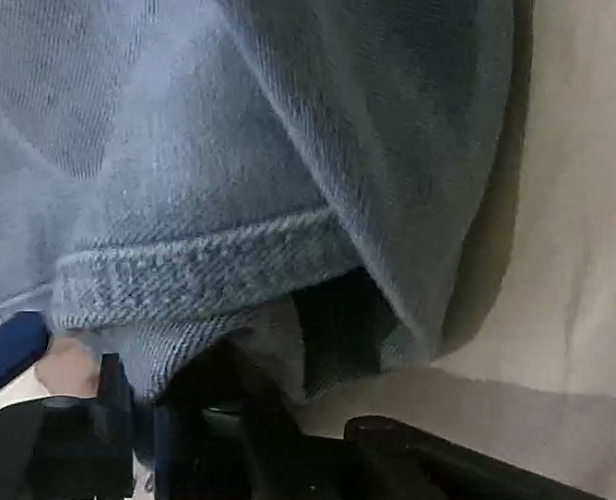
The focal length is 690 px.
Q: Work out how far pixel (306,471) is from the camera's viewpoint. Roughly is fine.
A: 77 mm.
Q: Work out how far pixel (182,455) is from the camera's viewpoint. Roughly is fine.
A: 90 mm.
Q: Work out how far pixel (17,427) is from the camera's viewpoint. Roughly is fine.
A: 80 mm.
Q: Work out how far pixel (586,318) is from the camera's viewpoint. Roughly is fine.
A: 115 mm.
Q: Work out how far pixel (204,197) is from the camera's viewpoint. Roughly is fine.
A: 89 mm.
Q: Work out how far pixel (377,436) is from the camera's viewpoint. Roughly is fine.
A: 87 mm.
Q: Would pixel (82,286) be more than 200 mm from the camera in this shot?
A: No.
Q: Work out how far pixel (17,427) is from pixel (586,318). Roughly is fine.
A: 95 mm.
